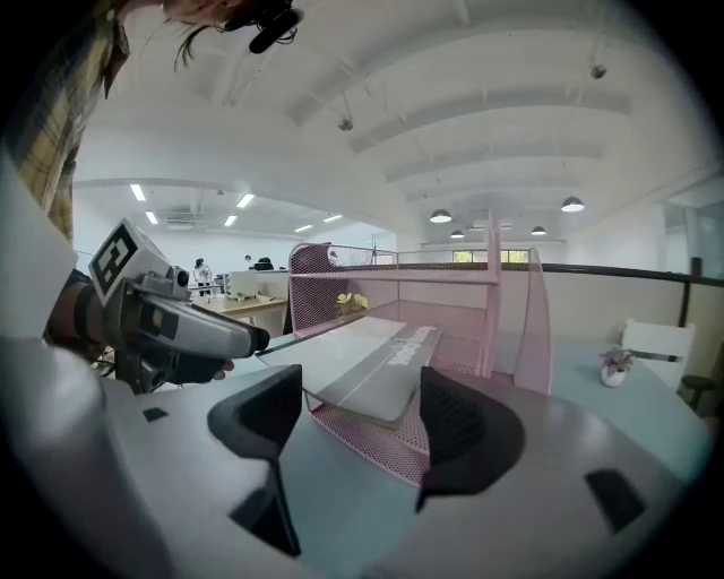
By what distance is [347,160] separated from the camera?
10.124ft

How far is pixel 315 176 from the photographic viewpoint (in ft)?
9.147

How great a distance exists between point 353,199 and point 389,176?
3.917ft

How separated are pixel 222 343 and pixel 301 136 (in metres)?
3.536

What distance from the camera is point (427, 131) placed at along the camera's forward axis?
244.6cm

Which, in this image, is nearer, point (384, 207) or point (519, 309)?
point (519, 309)

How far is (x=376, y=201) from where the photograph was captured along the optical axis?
3987mm

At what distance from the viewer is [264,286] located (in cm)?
158.8

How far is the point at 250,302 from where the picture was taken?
1229 millimetres

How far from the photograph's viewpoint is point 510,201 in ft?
11.286

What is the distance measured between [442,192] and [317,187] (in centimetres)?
319.9

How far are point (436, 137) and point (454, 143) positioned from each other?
398 millimetres

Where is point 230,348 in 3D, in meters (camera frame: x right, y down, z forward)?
(-0.098, 0.048, 0.104)

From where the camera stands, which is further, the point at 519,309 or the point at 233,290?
the point at 233,290

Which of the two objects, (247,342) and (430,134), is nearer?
(247,342)

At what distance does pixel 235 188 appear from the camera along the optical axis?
77.95 inches

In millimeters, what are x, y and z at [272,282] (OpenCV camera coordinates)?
(-846, -18, 1490)

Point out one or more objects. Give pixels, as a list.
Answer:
- dark rail (609, 270)
- white ribbed ceiling (453, 91)
- white chair (657, 338)
